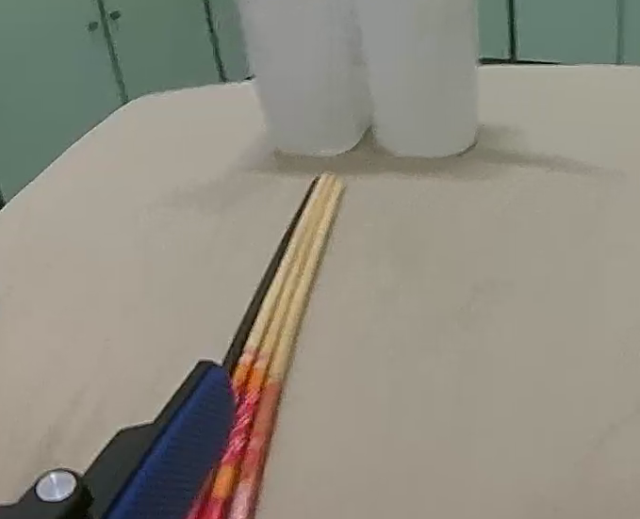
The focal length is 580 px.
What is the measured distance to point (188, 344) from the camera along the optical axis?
0.835ft

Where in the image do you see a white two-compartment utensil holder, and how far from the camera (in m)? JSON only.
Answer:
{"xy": [369, 58], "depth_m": 0.331}

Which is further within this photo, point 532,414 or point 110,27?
point 110,27

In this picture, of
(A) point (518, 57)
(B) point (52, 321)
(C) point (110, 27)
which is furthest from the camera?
(A) point (518, 57)

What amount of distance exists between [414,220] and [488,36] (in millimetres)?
1748

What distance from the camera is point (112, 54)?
1581mm

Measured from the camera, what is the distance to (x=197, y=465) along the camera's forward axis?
0.099m

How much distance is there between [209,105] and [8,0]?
1.190 metres

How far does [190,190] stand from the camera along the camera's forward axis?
1.242 ft

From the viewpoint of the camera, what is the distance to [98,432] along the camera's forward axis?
0.725ft

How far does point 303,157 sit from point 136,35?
1.501 m

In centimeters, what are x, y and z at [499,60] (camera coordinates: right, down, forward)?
(59.7, -68.3, 183.0)

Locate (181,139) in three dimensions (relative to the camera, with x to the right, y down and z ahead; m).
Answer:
(-0.116, -0.094, 0.459)

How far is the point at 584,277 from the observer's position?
23.5 centimetres

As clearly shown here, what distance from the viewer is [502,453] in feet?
0.578

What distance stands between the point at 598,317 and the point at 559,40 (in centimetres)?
174.7

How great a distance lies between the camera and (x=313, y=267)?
0.278 metres

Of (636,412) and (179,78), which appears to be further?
(179,78)
